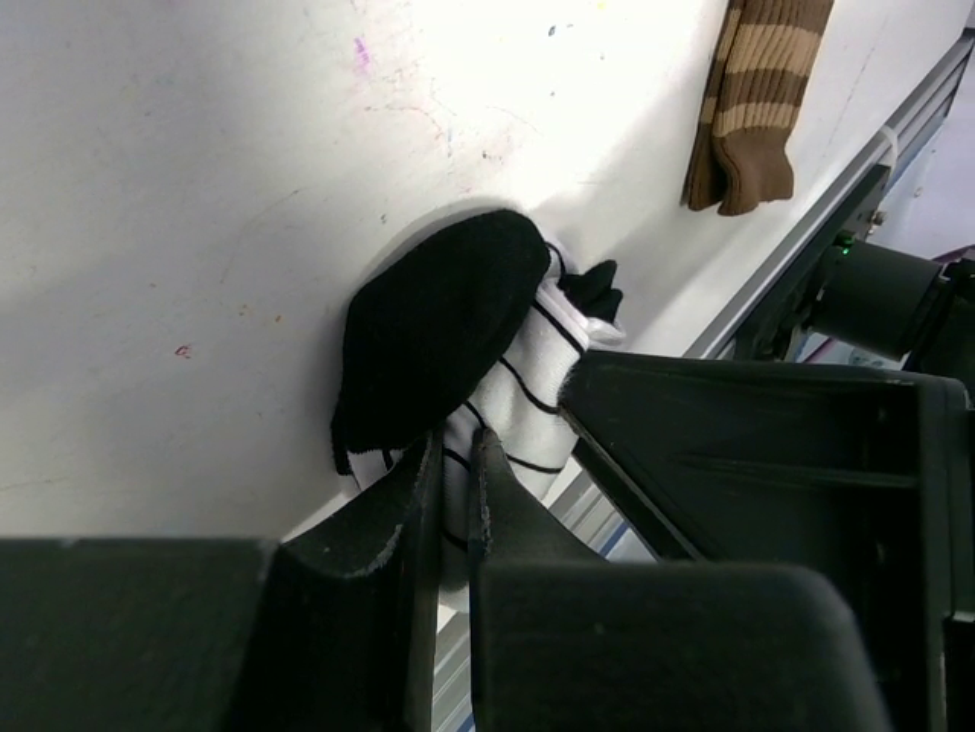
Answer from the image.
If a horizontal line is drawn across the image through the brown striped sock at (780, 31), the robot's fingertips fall below it.
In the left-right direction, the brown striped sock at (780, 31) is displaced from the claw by 100 mm to the right.
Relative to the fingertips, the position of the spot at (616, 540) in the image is lower.
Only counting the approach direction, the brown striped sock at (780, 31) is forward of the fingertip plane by 126 mm.
